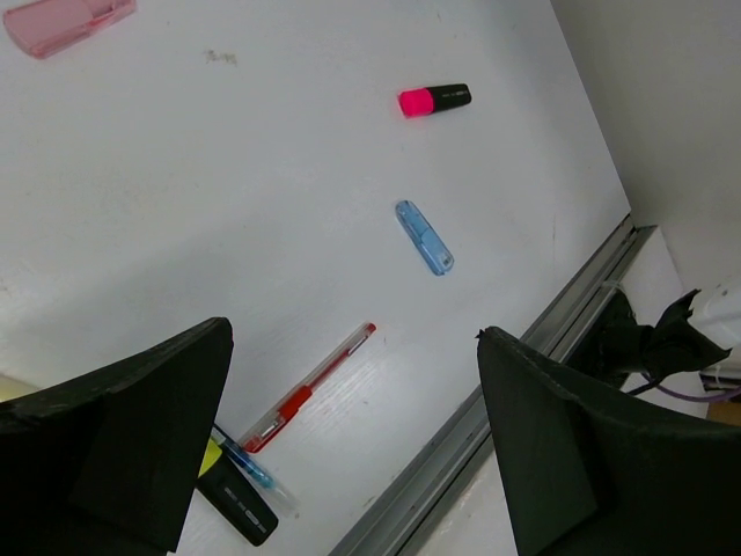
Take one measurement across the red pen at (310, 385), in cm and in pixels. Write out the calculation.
True size ≈ 14.9 cm
Endpoints: (245, 449), (374, 325)
Size in the image = √((374 − 245)² + (449 − 325)²) = 179 px
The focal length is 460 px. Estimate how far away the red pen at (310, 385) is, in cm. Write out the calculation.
Distance = focal length × true size ÷ size in the image = 460 × 14.9 ÷ 179 = 38.3 cm
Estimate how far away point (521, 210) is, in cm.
56.8
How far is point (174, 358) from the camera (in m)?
0.109
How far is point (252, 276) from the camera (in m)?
0.355
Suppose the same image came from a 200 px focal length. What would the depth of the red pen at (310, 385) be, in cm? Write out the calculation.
Distance = focal length × true size ÷ size in the image = 200 × 14.9 ÷ 179 = 16.6 cm
